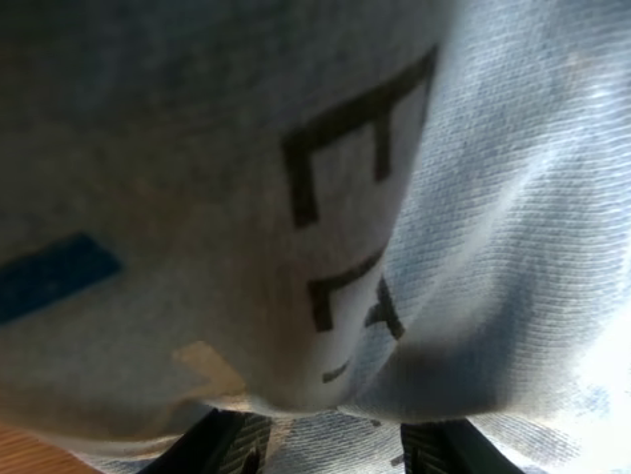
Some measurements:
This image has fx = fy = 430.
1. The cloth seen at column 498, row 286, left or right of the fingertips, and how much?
right 3 centimeters
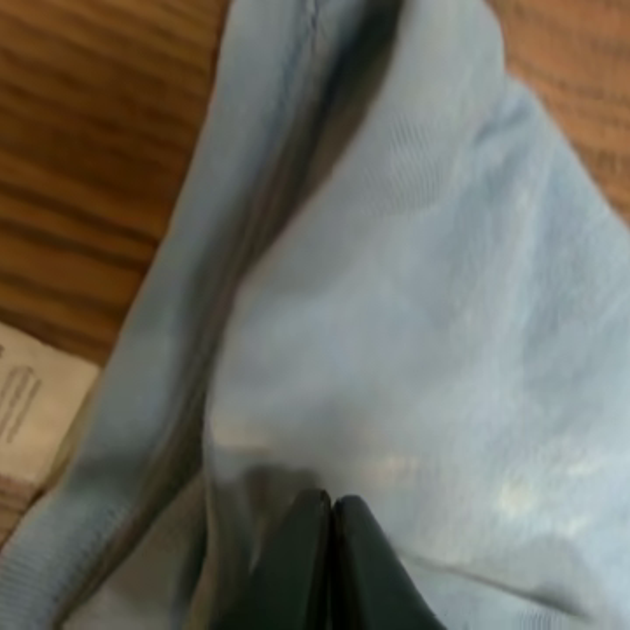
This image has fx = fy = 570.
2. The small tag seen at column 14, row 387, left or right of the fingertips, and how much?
left 6 centimeters
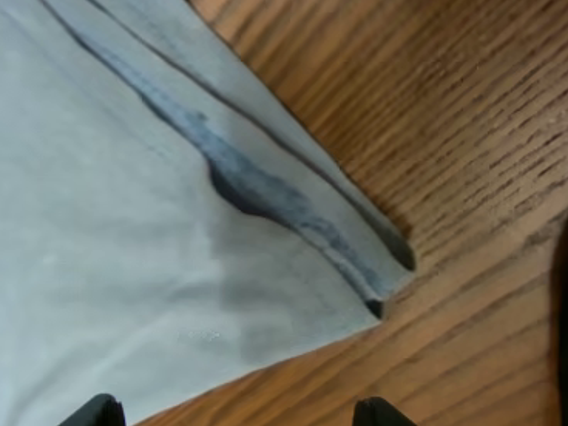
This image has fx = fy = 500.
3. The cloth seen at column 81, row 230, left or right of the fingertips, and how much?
left 5 centimeters
